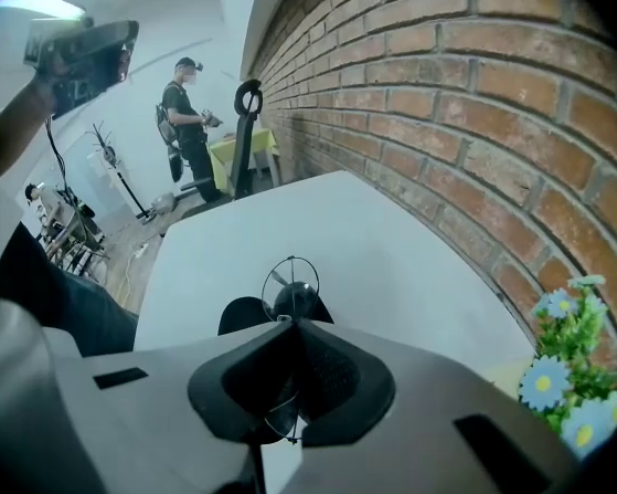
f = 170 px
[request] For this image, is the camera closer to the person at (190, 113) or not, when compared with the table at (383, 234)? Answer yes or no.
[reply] No
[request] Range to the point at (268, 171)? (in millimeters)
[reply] About 2449 mm
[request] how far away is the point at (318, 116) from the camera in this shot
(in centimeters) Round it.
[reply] About 56 cm
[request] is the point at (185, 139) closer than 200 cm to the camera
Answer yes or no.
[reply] Yes
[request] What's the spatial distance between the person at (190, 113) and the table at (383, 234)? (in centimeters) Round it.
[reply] About 192 cm
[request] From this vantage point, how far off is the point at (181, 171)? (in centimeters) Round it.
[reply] About 143 cm
